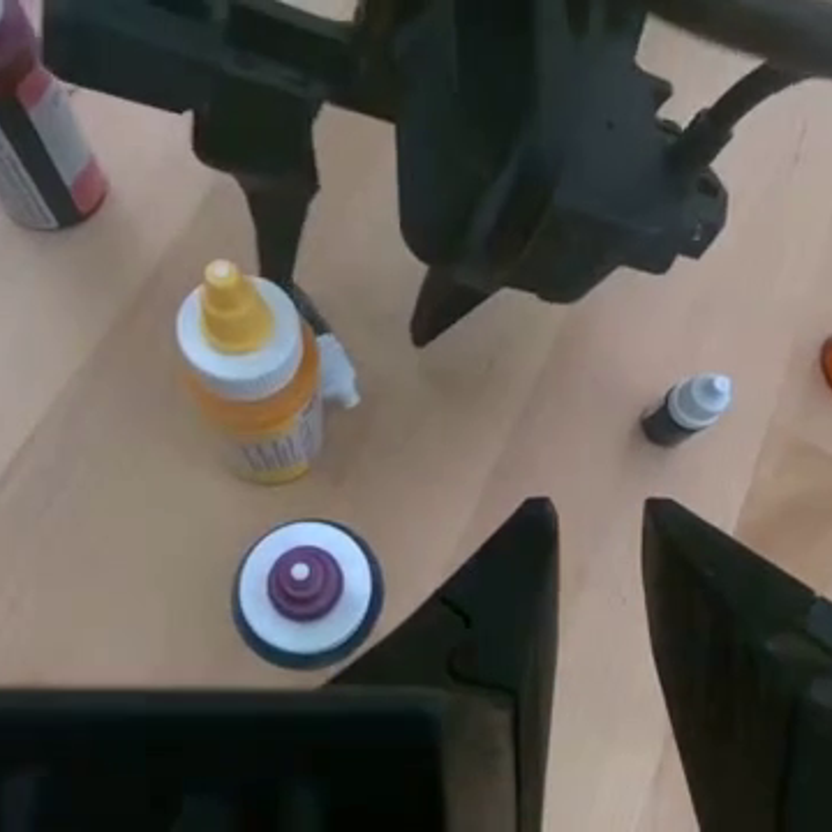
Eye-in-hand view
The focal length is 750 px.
Given that the small dark bottle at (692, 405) won't move, must the cap at (241, 338) go left or right to reach it?
Answer: right
compared to the small dark bottle, is the cap at (241, 338) closer to or farther from the camera?
Answer: closer
